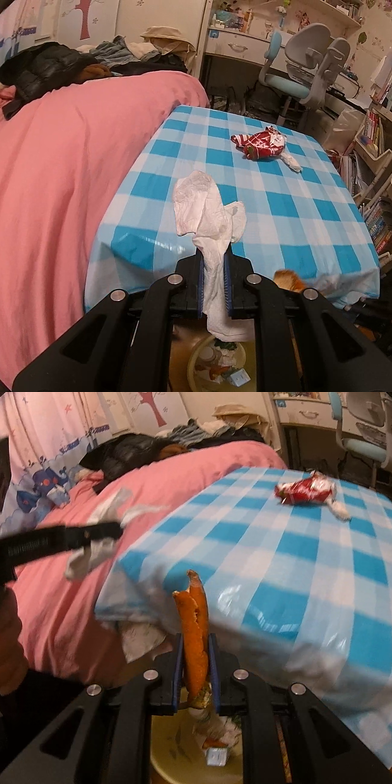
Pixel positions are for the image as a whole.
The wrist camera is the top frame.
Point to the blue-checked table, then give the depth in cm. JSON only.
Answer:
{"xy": [288, 217], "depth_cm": 27.9}

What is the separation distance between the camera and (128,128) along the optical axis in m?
0.364

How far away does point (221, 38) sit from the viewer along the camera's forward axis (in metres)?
0.896

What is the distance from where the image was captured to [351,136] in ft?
2.601

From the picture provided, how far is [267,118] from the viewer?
1.338 metres

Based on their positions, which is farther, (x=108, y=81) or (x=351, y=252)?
(x=108, y=81)

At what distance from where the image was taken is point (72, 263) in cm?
18.6

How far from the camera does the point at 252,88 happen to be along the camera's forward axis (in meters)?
1.450

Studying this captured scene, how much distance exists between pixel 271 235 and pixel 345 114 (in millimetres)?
1029

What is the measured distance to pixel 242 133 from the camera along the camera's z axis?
18.46 inches

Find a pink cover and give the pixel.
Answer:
(47, 181)

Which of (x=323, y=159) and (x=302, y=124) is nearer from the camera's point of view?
(x=323, y=159)

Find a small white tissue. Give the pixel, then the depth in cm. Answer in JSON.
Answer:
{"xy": [292, 161], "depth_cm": 38.2}

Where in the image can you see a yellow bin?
[194,365]

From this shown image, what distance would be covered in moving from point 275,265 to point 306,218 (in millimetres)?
123

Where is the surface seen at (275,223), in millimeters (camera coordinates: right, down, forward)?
(122, 42, 267)

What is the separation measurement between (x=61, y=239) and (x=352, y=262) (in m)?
0.440

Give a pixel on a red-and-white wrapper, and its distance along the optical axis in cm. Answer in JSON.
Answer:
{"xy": [260, 143], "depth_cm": 40.7}

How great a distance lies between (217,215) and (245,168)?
27.3 centimetres

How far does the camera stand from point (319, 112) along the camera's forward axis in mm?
1019

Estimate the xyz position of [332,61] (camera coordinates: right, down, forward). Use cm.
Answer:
(65.6, -67.2, 54.4)

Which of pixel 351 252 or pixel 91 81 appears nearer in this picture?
pixel 351 252

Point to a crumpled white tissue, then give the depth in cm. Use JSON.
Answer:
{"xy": [206, 208], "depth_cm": 11.1}
